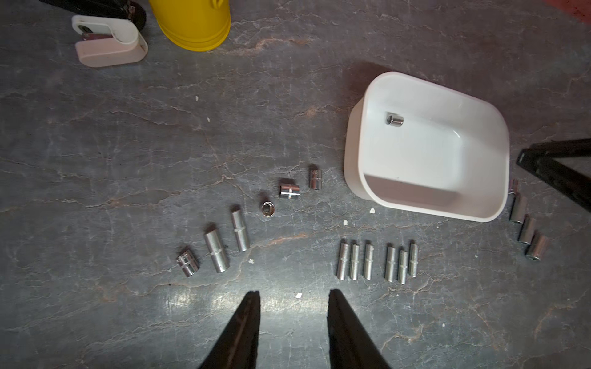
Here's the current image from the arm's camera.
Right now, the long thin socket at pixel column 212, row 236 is eighteen centimetres from the gripper tips.
